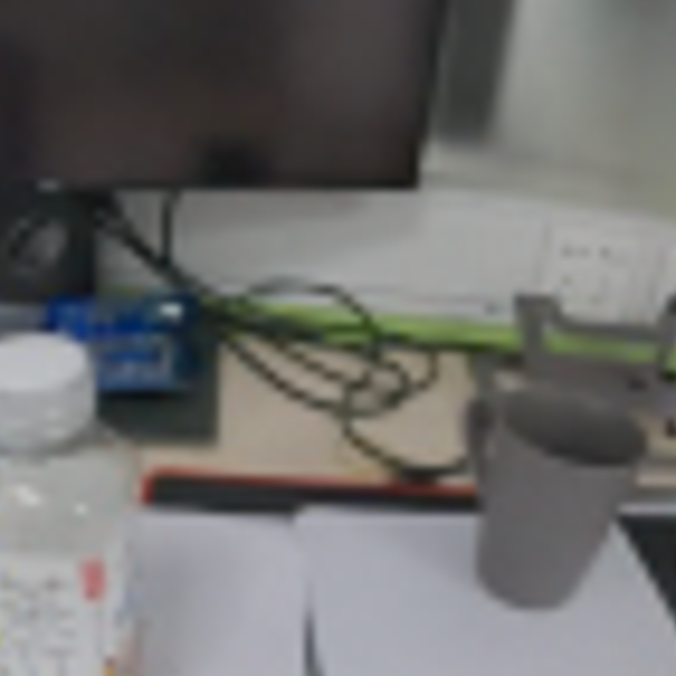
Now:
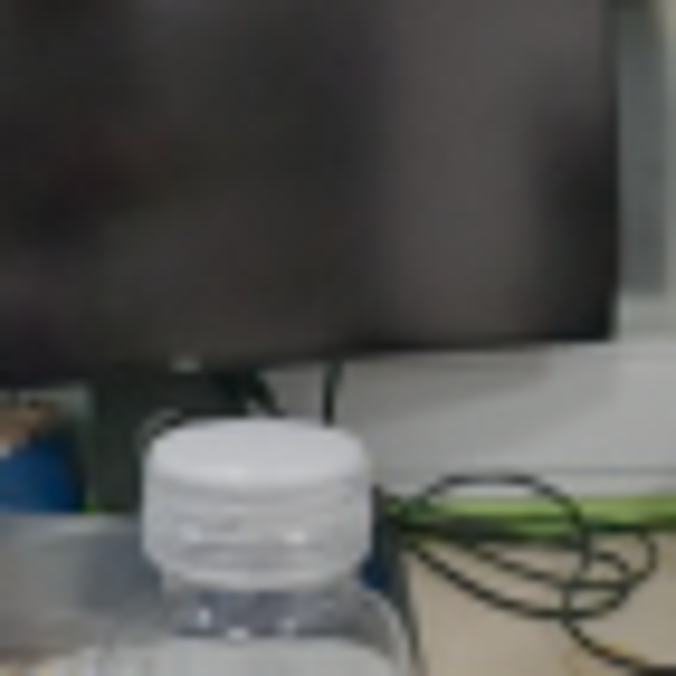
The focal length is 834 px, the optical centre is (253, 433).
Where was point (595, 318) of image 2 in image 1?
[405, 175]
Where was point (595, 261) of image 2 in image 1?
[407, 134]
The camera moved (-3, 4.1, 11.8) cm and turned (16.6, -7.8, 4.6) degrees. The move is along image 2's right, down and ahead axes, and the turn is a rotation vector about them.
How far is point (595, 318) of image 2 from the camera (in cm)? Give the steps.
Match in image 1: (405, 175)
Lens distortion: too large to triangulate
Estimated depth ≈ 48.9 cm
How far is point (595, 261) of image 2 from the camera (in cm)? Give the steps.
Match in image 1: (407, 134)
Lens distortion: too large to triangulate
Estimated depth ≈ 47.9 cm
